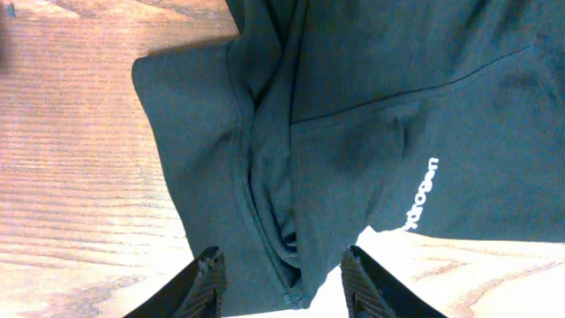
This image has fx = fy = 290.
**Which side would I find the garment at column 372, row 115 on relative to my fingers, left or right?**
Right.

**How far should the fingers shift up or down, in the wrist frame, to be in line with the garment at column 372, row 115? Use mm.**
16 millimeters up.

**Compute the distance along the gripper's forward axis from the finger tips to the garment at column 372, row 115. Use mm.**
108 millimeters.

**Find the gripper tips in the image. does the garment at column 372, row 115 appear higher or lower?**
Higher.

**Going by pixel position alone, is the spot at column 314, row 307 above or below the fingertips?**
Below.

